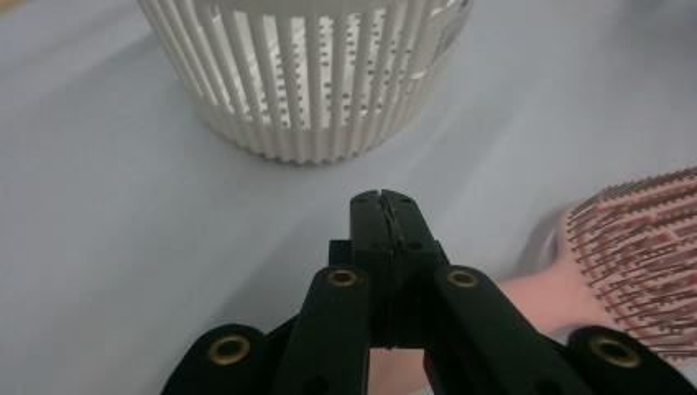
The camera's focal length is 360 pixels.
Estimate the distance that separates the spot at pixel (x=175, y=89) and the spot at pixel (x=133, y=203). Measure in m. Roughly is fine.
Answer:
0.07 m
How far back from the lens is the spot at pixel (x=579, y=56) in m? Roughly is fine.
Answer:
0.23 m
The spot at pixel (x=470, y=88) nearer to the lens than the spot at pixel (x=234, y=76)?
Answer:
no
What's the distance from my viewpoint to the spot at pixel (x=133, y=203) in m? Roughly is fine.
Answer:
0.16 m
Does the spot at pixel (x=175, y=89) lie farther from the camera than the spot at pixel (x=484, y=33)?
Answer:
no
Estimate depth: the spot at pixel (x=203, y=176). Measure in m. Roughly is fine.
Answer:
0.17 m
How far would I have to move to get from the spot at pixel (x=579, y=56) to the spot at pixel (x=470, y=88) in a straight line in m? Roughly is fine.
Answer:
0.09 m
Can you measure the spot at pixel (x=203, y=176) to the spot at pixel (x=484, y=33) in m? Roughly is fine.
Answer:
0.20 m
